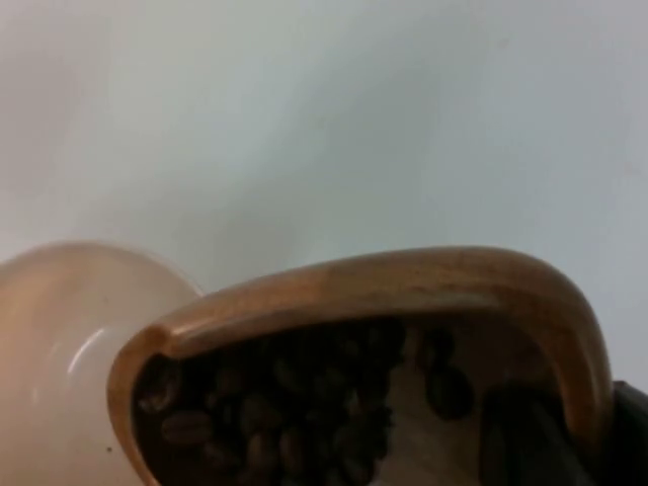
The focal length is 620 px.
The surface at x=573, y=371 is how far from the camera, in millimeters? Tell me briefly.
Measured from the camera, the surface at x=573, y=371 is 104 millimeters away.
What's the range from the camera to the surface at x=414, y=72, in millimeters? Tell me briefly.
The surface at x=414, y=72 appears at a camera distance of 448 millimeters.
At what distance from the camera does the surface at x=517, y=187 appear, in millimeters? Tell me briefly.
Seen from the camera, the surface at x=517, y=187 lies at a depth of 438 millimeters.
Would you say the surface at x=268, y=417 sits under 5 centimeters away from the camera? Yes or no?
no
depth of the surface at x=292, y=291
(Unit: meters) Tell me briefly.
The surface at x=292, y=291 sits 0.11 meters from the camera.
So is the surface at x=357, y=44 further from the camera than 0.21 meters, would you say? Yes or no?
yes
